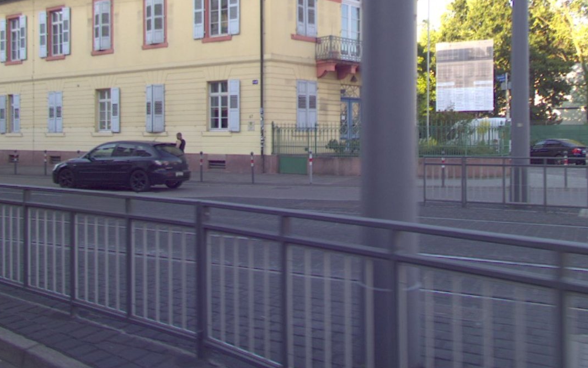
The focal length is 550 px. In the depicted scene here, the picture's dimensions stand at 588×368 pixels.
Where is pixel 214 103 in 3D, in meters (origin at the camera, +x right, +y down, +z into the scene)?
(-3.38, -3.35, 23.28)

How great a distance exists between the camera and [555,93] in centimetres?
5660

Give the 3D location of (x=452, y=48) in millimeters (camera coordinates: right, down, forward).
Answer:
(14171, -11684, 48134)

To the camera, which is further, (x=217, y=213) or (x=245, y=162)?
(x=245, y=162)

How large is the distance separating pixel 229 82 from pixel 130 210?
11832 mm

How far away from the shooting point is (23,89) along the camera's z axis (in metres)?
29.1

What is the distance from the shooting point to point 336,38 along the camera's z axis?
75.8 feet

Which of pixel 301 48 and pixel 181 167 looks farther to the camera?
pixel 301 48

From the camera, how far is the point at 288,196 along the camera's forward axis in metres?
13.9

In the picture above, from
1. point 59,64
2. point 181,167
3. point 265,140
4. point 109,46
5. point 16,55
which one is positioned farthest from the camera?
point 16,55

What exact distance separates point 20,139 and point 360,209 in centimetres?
2487

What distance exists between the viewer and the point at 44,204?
1221 cm

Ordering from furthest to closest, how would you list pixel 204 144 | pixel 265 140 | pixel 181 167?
pixel 204 144
pixel 265 140
pixel 181 167

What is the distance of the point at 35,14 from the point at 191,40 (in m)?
10.9

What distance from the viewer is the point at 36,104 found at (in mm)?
28588

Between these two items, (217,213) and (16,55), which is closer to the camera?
(217,213)

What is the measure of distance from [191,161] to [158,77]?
9981 mm

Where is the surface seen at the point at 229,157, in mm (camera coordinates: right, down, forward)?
(-2569, -1031, 22143)

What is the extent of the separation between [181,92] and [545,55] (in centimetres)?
3959

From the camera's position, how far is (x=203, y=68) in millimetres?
22595

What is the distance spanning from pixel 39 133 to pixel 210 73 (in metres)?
11.6

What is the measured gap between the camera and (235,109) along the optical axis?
21.7 meters

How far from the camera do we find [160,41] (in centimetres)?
2366
